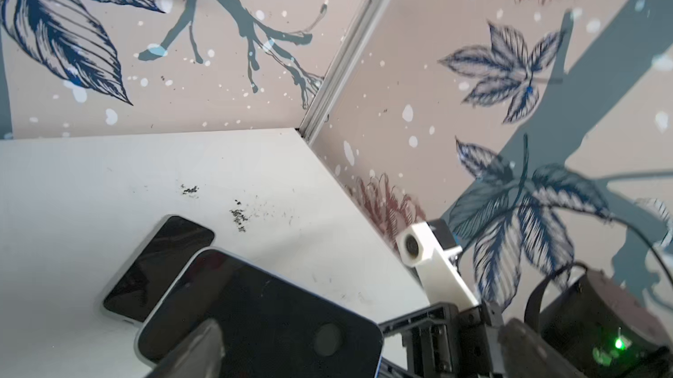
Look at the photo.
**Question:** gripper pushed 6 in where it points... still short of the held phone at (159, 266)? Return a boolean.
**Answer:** True

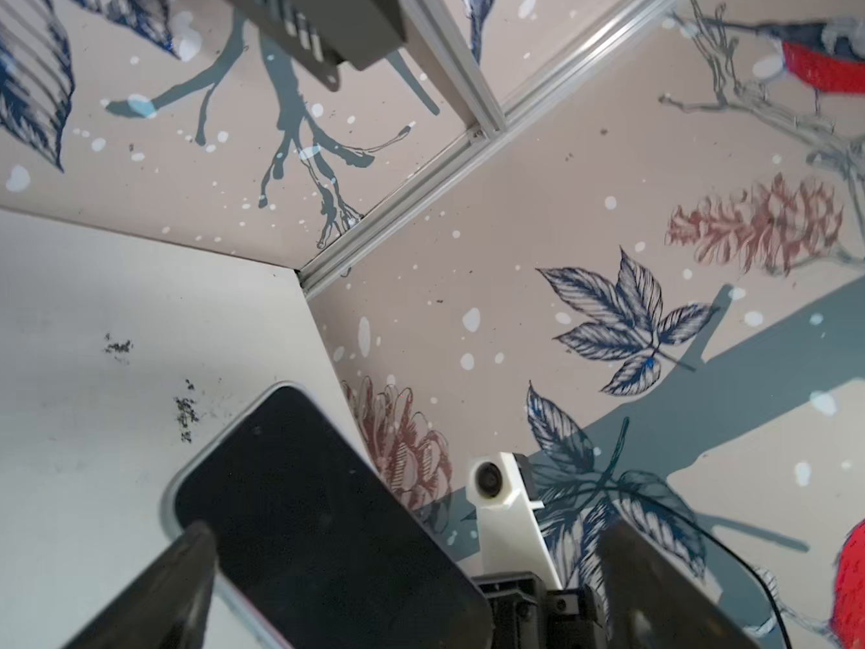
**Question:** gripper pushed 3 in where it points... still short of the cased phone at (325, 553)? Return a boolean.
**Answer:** False

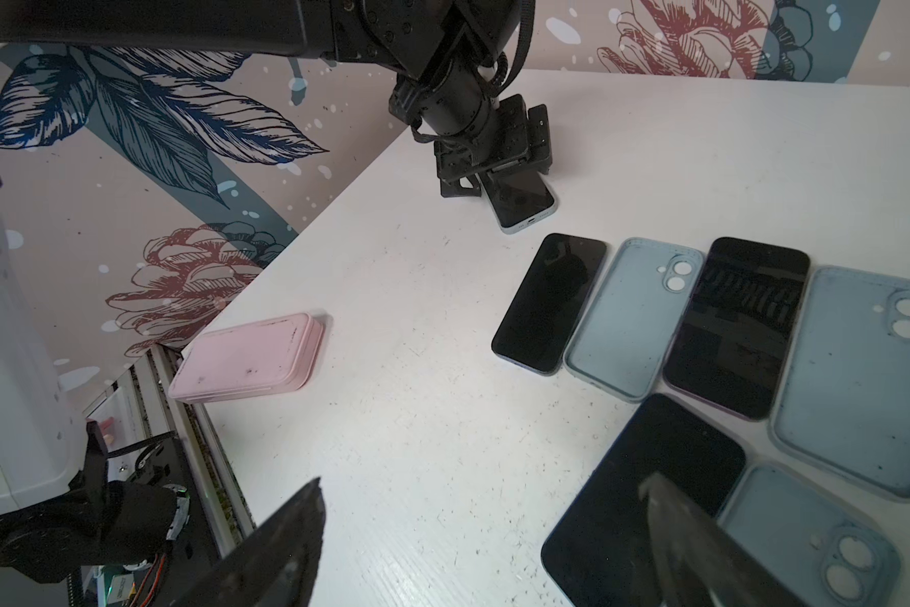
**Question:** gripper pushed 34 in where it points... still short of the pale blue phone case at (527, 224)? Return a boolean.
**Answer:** False

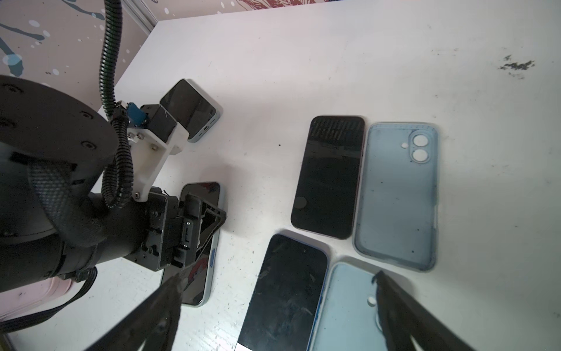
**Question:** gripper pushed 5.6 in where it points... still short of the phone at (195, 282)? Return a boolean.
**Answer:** False

